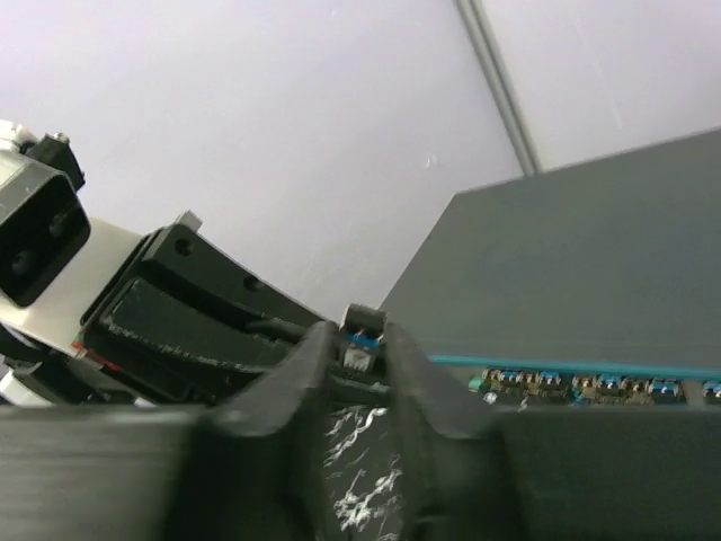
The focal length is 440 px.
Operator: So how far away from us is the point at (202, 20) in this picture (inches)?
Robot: 25.9 in.
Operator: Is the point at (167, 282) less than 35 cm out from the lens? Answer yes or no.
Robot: Yes.
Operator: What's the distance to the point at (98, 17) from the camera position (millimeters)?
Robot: 619 mm.
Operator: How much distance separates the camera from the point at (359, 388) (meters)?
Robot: 0.172 m.
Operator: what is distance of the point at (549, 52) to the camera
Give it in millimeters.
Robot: 692 mm.
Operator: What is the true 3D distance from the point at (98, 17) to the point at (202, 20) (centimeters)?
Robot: 13.9 cm.
